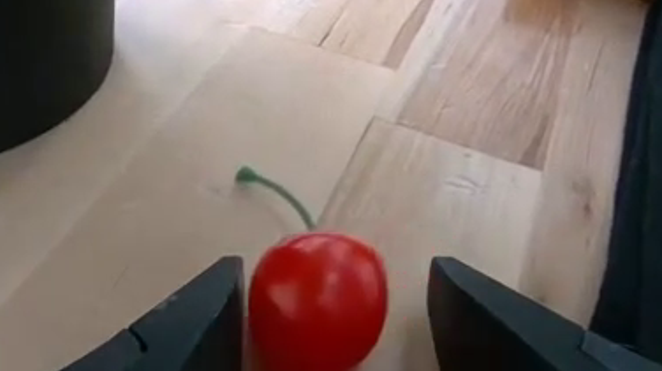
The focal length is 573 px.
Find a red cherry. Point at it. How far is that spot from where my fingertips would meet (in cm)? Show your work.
Where the fingertips would meet: pixel (347, 287), depth ≈ 11.0 cm
Red cherry: pixel (317, 304), depth ≈ 9.2 cm
Forward = object depth - fingertip depth = 9.2 - 11.0 = -1.8 cm
Right of the fingertips ≈ -0.6 cm
Down from the fingertips ≈ 0.0 cm
Total distance = √(forward² + right² + down²) = √((-1.8)² + (-0.6)² + 0.0²) = 1.9 cm
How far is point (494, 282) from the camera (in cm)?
9.3
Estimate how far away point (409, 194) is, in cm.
13.0
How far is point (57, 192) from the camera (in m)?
0.126
